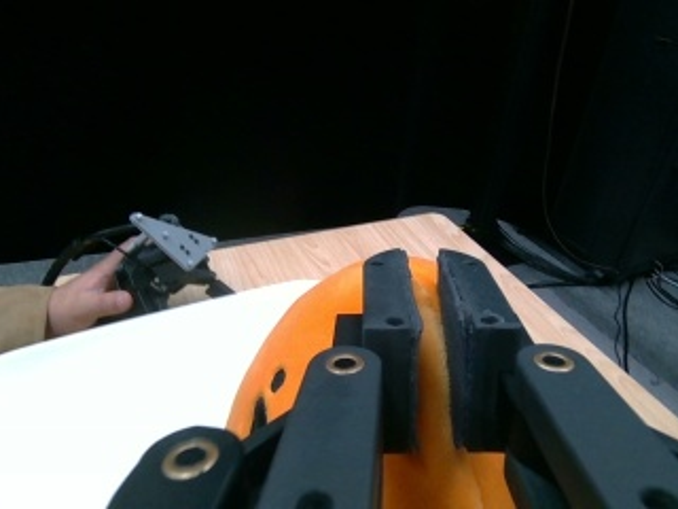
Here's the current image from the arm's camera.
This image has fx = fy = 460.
Q1. Give me the range from the camera to the spot at pixel (90, 223). Use meters. Answer in JSON.
A1. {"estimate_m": 1.5}

Q2. How much more remote from the camera is the spot at pixel (257, 158) than the spot at pixel (140, 350) in meters? Answer in JSON.
A2. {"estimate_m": 1.2}

Q3. I want to know how far the spot at pixel (496, 109) is from the camera. Use meters. Answer in JSON.
A3. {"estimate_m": 1.6}

Q4. What's farther from the viewpoint: the spot at pixel (41, 450) or the spot at pixel (475, 380)? Answer in JSON.
A4. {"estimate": "spot at pixel (41, 450)"}

Q5. What's the spatial distance between the spot at pixel (41, 450) and the spot at pixel (496, 109) in meters? Answer in JSON.
A5. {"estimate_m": 1.6}

Q6. Please estimate how far the spot at pixel (477, 208) lies from the spot at pixel (257, 158). Use meters. Answer in JSON.
A6. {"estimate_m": 0.9}

